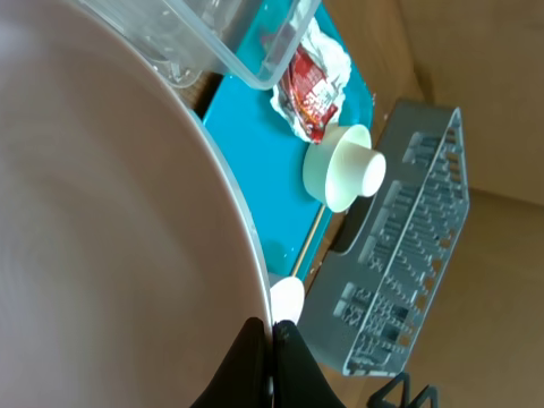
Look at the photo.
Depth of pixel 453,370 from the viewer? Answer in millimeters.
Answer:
1014
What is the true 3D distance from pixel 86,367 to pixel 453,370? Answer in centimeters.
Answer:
111.5
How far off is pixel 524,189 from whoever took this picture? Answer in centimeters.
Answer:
95.5
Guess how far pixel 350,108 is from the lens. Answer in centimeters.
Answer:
54.0
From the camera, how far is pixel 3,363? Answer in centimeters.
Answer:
14.7
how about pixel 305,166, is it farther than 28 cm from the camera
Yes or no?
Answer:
Yes.
